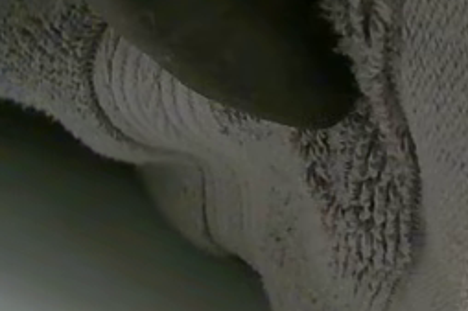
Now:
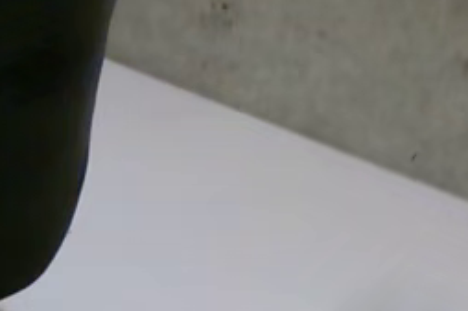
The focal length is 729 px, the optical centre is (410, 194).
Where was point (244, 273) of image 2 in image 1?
out of view
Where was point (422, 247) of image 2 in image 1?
out of view
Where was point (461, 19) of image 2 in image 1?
out of view
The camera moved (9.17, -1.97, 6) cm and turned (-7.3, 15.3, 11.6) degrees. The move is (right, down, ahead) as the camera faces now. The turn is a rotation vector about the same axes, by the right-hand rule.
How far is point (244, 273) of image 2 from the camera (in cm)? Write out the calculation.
Match in image 1: out of view, so can't triangulate
Estimated depth ≈ 38.0 cm
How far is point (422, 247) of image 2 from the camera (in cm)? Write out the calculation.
Match in image 1: out of view, so can't triangulate
Estimated depth ≈ 49.2 cm
